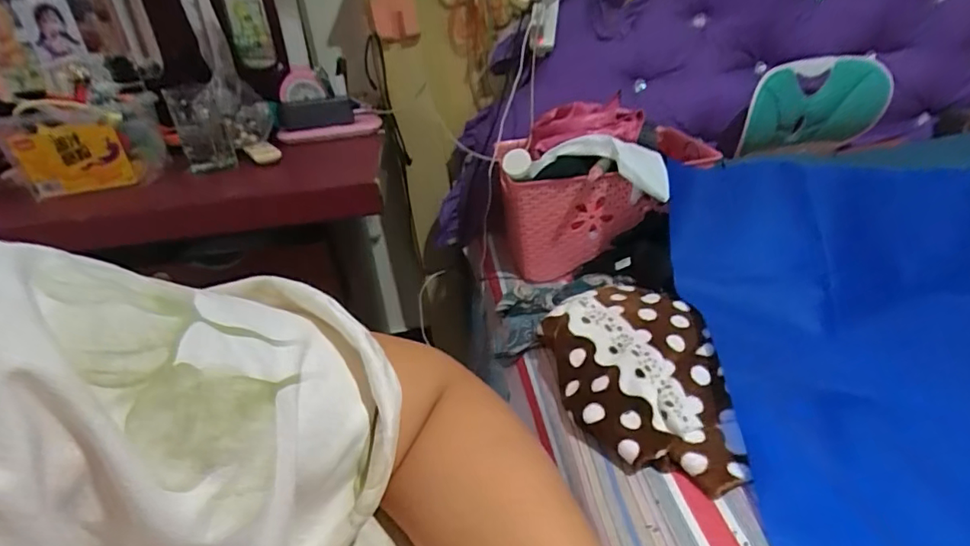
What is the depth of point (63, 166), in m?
0.79
